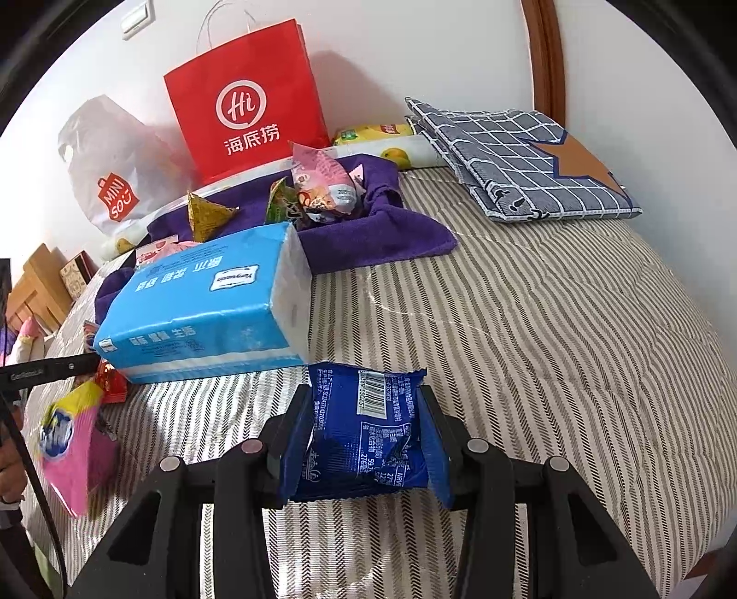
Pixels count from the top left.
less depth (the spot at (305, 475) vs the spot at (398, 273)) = the spot at (305, 475)
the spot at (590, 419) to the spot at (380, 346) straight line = 5.2 inches
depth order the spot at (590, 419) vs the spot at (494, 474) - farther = the spot at (590, 419)
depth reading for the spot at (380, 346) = 6.6 inches
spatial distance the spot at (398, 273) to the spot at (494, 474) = 6.6 inches
